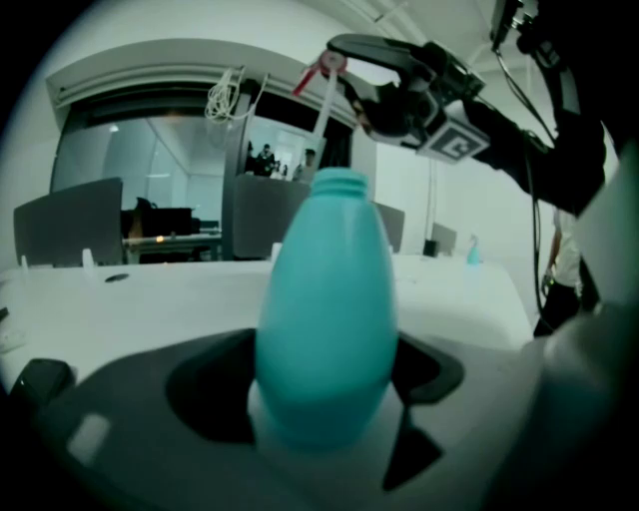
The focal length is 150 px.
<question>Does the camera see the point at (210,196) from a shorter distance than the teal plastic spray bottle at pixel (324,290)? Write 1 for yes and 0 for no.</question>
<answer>0</answer>
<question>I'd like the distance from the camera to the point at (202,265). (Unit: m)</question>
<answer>Roughly 0.347 metres.</answer>
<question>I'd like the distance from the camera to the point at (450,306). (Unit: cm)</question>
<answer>Roughly 22.9 centimetres.</answer>
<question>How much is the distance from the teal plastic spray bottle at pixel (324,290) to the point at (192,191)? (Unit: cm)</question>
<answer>Roughly 464.4 centimetres.</answer>
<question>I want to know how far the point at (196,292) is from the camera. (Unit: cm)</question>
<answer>Roughly 21.0 centimetres.</answer>
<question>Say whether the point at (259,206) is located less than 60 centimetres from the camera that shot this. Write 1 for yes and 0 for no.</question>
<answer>1</answer>
